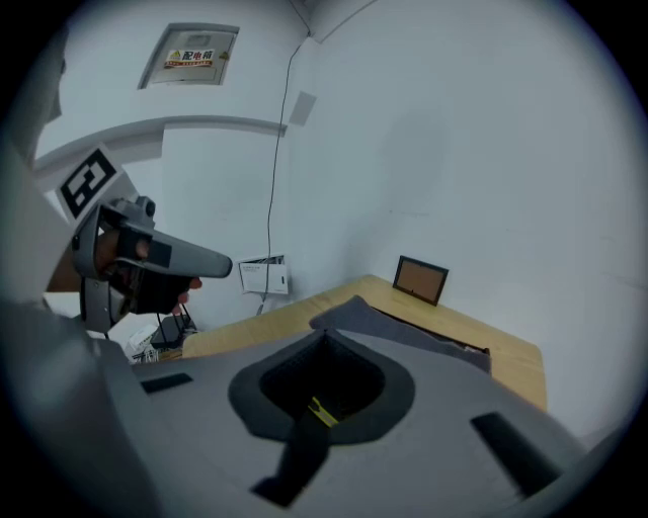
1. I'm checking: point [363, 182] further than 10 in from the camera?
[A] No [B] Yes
[B]
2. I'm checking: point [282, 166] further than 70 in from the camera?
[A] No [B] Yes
[A]
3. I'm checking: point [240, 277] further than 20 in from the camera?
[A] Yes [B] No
[A]
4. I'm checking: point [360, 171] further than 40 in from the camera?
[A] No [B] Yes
[A]
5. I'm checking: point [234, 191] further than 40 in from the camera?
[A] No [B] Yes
[A]
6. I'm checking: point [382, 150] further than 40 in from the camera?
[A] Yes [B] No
[B]
